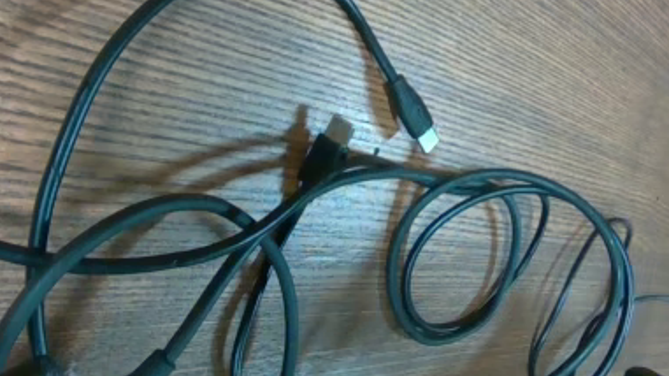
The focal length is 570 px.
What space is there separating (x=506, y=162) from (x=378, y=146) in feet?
0.263

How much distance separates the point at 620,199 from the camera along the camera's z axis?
33.6 centimetres

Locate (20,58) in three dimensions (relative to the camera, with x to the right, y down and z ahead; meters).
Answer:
(-0.067, -0.028, 0.123)

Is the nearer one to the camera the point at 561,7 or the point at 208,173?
the point at 208,173

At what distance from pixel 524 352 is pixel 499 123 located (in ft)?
0.455

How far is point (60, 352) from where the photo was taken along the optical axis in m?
0.145

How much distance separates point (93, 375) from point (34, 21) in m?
0.090

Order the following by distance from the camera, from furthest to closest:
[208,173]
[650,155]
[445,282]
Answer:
[650,155], [445,282], [208,173]

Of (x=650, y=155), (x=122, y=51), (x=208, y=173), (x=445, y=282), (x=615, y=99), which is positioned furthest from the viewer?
(x=650, y=155)

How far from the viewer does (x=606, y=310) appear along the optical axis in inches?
12.73

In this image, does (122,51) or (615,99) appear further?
(615,99)

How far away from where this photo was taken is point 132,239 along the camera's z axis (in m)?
0.149

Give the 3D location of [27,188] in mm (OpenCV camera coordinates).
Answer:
(-70, 0, 130)

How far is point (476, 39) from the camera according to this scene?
21.7 centimetres

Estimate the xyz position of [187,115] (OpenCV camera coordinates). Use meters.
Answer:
(-0.039, -0.019, 0.151)

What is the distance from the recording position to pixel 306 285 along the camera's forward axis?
0.192 m

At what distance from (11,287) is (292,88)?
0.293 feet

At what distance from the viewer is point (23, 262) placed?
0.128 meters

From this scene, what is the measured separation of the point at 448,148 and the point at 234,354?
0.110 m

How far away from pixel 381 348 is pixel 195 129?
0.122 m

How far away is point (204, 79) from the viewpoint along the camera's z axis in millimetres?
151

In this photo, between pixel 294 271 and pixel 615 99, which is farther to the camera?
pixel 615 99

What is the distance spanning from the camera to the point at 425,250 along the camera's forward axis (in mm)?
229
